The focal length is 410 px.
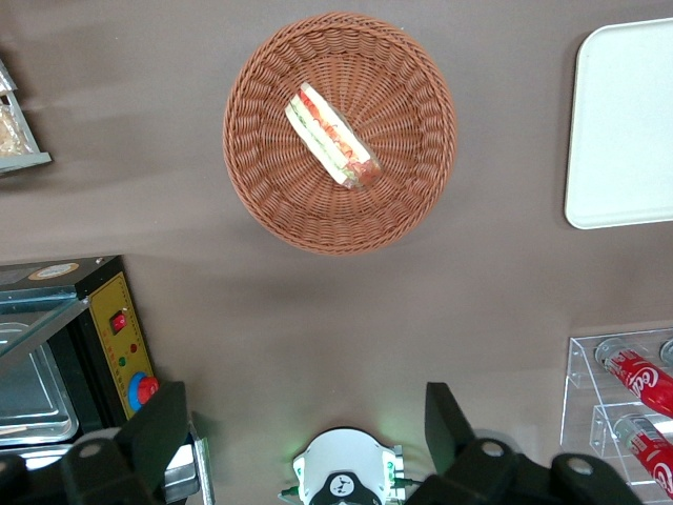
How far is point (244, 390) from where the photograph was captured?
70.9 centimetres

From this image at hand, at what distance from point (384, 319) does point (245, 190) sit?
29.9 cm

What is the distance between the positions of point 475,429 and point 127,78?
789mm

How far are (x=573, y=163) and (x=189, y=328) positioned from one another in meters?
0.635

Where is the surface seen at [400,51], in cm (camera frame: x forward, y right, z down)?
(48.0, 7.2, -24.5)

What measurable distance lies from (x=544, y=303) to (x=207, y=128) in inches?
22.65

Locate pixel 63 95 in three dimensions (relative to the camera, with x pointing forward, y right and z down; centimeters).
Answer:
(54.7, -37.2, -21.9)

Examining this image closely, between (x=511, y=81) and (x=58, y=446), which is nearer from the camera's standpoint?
(x=511, y=81)

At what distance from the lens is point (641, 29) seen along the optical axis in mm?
517

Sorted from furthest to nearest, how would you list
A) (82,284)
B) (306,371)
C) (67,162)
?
1. (306,371)
2. (67,162)
3. (82,284)

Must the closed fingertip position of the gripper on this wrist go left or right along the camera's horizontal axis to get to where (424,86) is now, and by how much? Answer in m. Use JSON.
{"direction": "right", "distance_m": 0.117}

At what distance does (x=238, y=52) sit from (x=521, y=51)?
368 mm

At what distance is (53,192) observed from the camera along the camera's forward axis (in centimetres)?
59.1

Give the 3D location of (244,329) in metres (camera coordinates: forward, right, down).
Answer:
(0.669, -0.156, 0.118)

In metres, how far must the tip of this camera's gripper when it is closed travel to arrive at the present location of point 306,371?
0.552

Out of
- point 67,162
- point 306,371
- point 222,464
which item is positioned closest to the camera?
point 67,162

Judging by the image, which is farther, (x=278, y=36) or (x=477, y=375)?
(x=477, y=375)

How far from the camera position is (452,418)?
119 millimetres

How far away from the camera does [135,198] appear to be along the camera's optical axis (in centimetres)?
59.4

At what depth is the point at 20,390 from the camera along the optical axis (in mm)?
570

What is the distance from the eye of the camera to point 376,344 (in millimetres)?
677

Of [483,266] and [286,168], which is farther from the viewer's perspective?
[483,266]

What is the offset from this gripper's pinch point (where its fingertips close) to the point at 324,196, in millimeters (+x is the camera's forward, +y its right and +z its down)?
(415, -9, -140)

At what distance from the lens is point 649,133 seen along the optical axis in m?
0.559

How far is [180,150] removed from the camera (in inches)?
22.49

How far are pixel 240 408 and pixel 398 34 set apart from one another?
24.91 inches

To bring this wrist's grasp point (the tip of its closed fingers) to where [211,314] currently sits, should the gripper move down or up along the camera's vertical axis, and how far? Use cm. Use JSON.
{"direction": "down", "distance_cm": 3.8}
